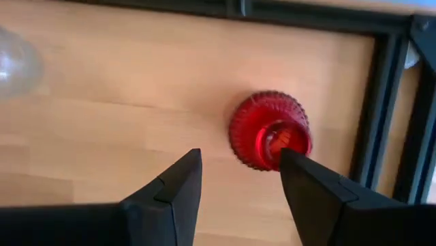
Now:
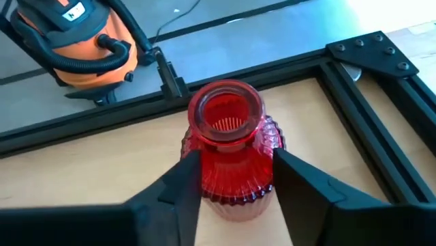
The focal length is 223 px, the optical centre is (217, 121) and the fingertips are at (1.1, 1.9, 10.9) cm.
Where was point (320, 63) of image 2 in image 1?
[391, 33]
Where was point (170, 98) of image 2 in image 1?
[233, 8]
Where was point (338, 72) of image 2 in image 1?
[399, 50]
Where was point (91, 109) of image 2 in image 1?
out of view
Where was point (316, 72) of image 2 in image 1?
[381, 36]
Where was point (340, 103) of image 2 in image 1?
[376, 78]
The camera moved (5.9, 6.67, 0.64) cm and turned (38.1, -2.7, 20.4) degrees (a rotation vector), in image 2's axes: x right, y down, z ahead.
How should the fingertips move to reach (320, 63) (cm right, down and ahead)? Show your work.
In image 1: (391, 33)
Lens distortion: small
Without the rotation = (391, 33) rotated by (-38.1, 2.7, -20.4) degrees = (375, 130)
Shift in y = 130 - 63 = 67 px
Pixels from centre = 130 - 121 = 9 px
Depth = (focal length * move down - pixels from centre * move ahead) / shift = (223 * 6.67 - 9 * 0.64) / 67 = (1487.41 - 5.76) / 67 = 1481.65 / 67 = 22.1 cm
Right of the camera ~ 10.4 cm
Down from the camera ~ -5.8 cm
Offset = (right, down, depth) - fingertips = (10.4, -5.8, 22.1) - (1.1, 1.9, 10.9) = (9.3, -7.7, 11.2) cm
Would the fingertips close on that exact spot? no
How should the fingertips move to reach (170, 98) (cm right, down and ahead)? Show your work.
In image 1: (233, 8)
Lens distortion: small
Without the rotation = (233, 8) rotated by (-38.1, 2.7, -20.4) degrees = (231, 162)
Shift in y = 162 - 98 = 64 px
Pixels from centre = 162 - 121 = 41 px
Depth = (focal length * move down - pixels from centre * move ahead) / shift = (223 * 6.67 - 41 * 0.64) / 64 = (1487.41 - 26.24) / 64 = 1461.17 / 64 = 22.8 cm
Right of the camera = (x - centre x) * depth / focal length = (170 - 217) * 22.8 / 223 = -4.8 cm
Down from the camera = (y - centre y) * depth / focal length = (98 - 121) * 22.8 / 223 = -2.4 cm
Offset = (right, down, depth) - fingertips = (-4.8, -2.4, 22.8) - (1.1, 1.9, 10.9) = (-5.9, -4.3, 11.9) cm
Would the fingertips close on that exact spot? no
